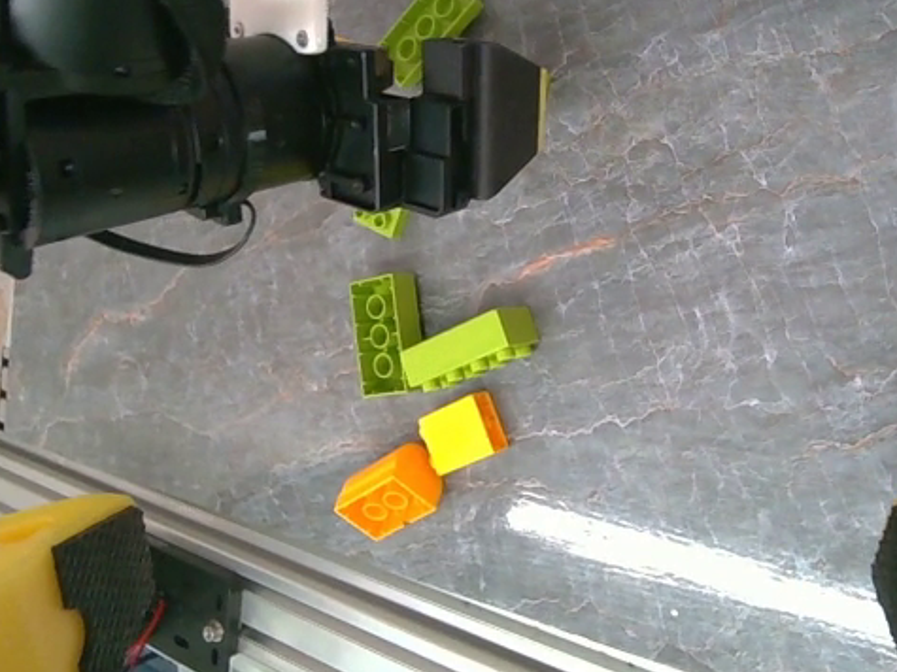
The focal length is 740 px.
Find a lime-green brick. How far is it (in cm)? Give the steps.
Pixel: (384, 299)
Edge pixels: (381, 277), (396, 393)
Span in pixels = sqrt((396 - 381)^2 + (393 - 277)^2) = 117 px
Real span: about 6.4 cm
Depth = focal length * real span / span in pixels = 740 * 6.4 / 117 = 40.5 cm
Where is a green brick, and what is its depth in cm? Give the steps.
Pixel: (503, 336)
Edge pixels: (404, 377), (535, 322)
Span in pixels = sqrt((535 - 404)^2 + (377 - 322)^2) = 142 px
Real span: about 7.2 cm
Depth = focal length * real span / span in pixels = 740 * 7.2 / 142 = 37.5 cm
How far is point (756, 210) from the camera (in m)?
0.32
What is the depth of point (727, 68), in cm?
32.9
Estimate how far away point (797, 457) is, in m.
0.31
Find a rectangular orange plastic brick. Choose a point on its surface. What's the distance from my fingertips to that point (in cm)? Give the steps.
Where the fingertips would meet: at (511, 528), depth: about 9.3 cm
Rectangular orange plastic brick: at (393, 493), depth: about 38.0 cm
Ahead = object depth - fingertip depth = 38.0 - 9.3 = 28.7 cm
Right of the fingertips: about -5.9 cm
Down from the fingertips: about 9.0 cm
Total distance = sqrt(ahead^2 + right^2 + down^2) = sqrt(28.7^2 + (-5.9)^2 + 9.0^2) = 30.7 cm
